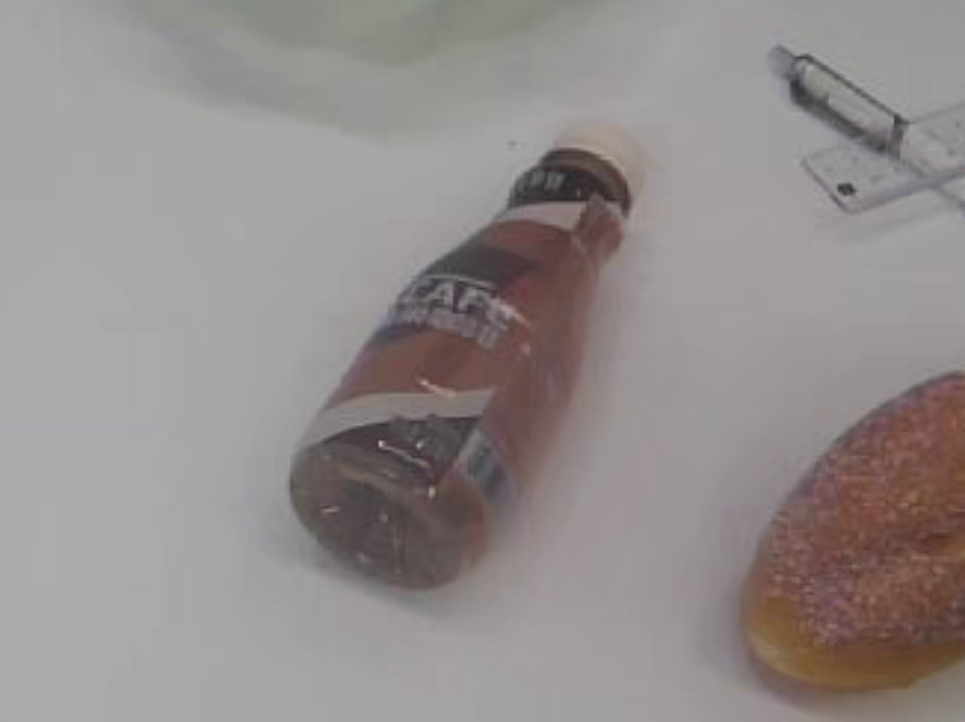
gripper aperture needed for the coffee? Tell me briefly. From the image, the width of the coffee is estimated at 57 mm.
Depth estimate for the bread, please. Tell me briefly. In camera coordinates, the bread has a depth of 349 mm.
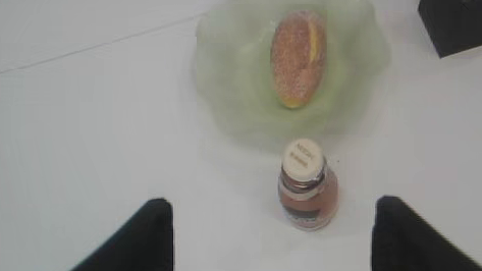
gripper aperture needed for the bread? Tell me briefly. From the image, the width of the bread is estimated at 60 mm.
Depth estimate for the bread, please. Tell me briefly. In camera coordinates, the bread has a depth of 539 mm.
